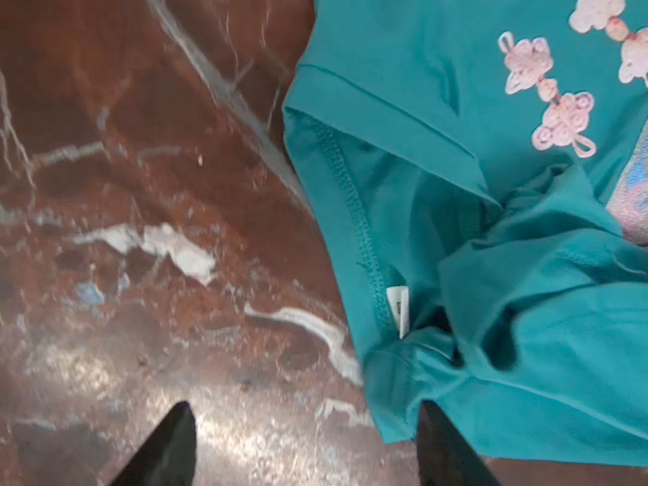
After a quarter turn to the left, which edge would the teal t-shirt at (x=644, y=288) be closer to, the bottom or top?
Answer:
top
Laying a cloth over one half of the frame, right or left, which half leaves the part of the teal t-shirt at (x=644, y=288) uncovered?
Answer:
left
